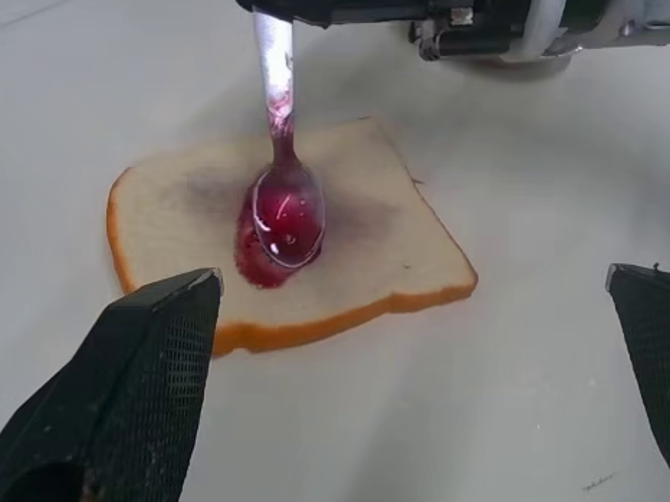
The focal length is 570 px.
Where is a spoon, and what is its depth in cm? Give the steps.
Pixel: (289, 207)
Edges: (288, 23), (288, 268)
Size in pixels = 268 - 23 = 245 px
Physical size: about 9.1 cm
Depth = focal length * physical size / size in pixels = 570 * 9.1 / 245 = 21.2 cm
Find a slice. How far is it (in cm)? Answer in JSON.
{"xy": [391, 258], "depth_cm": 23.6}
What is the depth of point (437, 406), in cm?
20.9
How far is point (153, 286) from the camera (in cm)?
8.7
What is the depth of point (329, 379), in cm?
20.6
